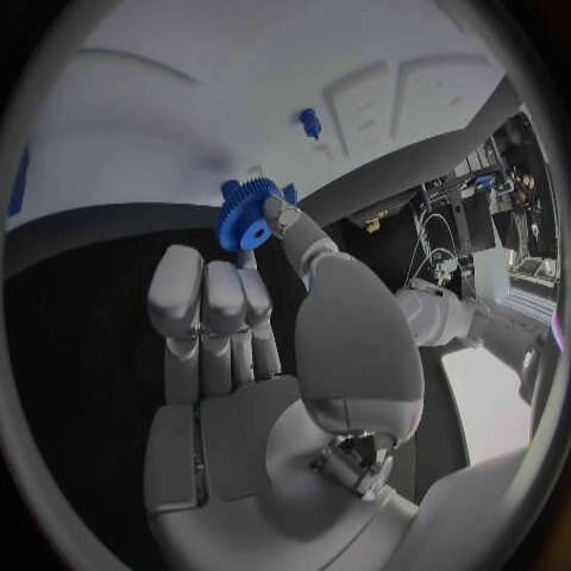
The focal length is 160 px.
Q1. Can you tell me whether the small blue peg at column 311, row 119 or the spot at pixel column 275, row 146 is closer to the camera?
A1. small blue peg at column 311, row 119

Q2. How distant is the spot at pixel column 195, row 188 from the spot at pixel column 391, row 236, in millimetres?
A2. 2796

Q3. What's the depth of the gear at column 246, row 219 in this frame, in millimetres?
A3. 117

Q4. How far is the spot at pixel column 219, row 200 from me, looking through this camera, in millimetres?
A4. 181

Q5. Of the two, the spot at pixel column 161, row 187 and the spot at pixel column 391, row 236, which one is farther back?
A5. spot at pixel column 391, row 236

